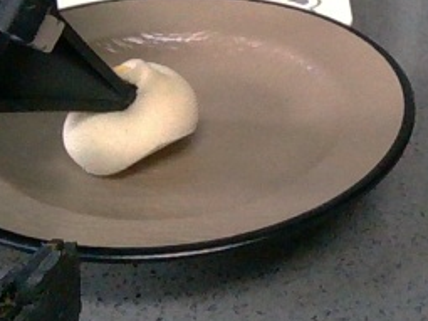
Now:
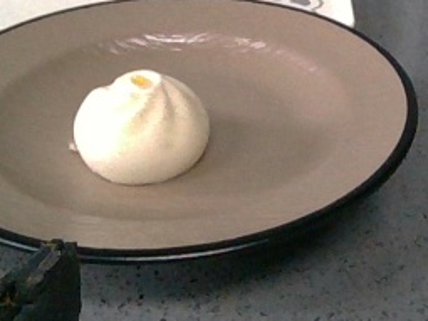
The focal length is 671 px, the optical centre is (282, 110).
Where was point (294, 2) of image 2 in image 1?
[292, 1]
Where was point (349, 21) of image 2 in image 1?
[347, 19]
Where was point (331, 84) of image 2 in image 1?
[328, 83]
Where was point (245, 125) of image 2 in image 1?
[243, 123]
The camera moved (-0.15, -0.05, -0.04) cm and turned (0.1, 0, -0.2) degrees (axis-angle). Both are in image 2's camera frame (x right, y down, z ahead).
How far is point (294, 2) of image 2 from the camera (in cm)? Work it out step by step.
In image 1: (292, 1)
Lens distortion: small
With the camera's turn undone = (292, 1) rotated by (-0.1, 0, 0.2) degrees = (292, 2)
Parallax in x = 292 - 294 = -2 px, too small to triangulate
Depth by eye: about 53.1 cm
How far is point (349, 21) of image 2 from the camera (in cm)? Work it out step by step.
In image 1: (347, 19)
Lens distortion: small
With the camera's turn undone = (347, 19) rotated by (-0.1, 0, 0.2) degrees = (347, 20)
Parallax in x = 347 - 349 = -2 px, too small to triangulate
Depth by eye: about 47.8 cm
